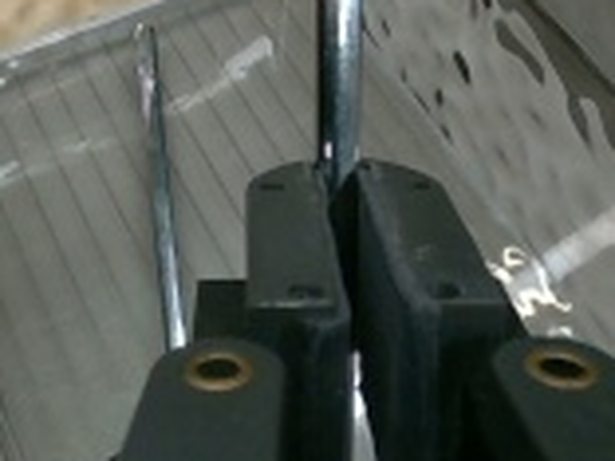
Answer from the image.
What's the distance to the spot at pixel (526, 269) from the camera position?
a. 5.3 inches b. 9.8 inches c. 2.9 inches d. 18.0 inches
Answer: b.
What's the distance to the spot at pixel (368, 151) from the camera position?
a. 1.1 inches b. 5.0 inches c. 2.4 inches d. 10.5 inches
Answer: d.
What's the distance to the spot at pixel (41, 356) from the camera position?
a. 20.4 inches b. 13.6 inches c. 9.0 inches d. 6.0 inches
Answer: c.
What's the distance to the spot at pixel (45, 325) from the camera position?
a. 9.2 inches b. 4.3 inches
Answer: a.
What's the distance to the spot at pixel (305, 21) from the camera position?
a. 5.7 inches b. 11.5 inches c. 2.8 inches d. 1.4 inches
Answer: b.
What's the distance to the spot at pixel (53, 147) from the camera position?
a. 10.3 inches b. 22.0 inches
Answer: a.
